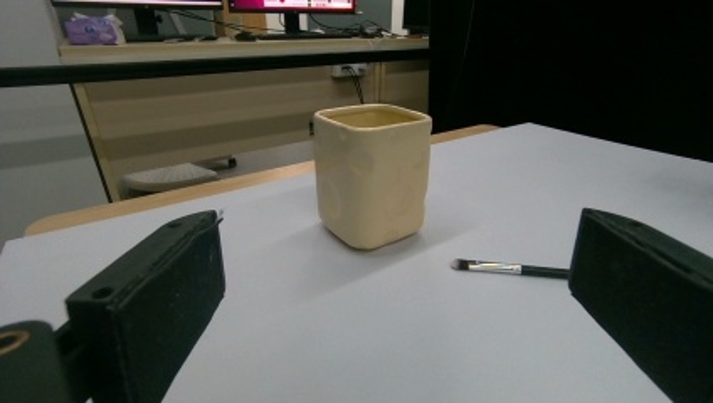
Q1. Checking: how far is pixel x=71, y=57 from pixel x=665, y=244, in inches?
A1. 56.1 inches

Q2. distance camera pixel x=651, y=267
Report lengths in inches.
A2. 2.6 inches

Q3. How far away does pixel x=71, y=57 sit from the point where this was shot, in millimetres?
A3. 1077 millimetres

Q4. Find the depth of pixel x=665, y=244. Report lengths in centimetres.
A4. 6.9 centimetres

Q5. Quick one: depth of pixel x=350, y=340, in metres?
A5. 0.230 metres

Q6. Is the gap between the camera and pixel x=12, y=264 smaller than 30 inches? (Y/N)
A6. Y

